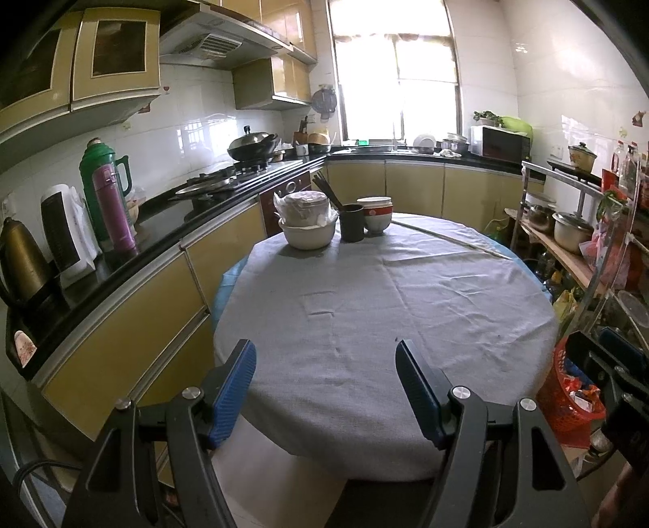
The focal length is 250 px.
Estimate the camera's range to the grey tablecloth at x=386, y=305. Roughly is fine. Roughly 20 inches from the viewpoint.
Give me the difference in range between the spot at pixel x=424, y=99 and the spot at pixel x=186, y=191, the first being farther. Roughly is fine. 38 inches more distance.
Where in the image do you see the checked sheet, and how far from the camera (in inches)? I can't tell, because I don't see any checked sheet.
What's nearer the camera in this picture, the spot at pixel x=160, y=303 or the red-and-white bowl? Should be the spot at pixel x=160, y=303.
Of the two, the spot at pixel x=226, y=308 and the spot at pixel x=364, y=200, which is closest to the camera? The spot at pixel x=226, y=308 is nearer the lens.
Please tell me the depth of the kitchen counter at x=122, y=259 as seen from the camera. Roughly is fine. Close to 17 inches.
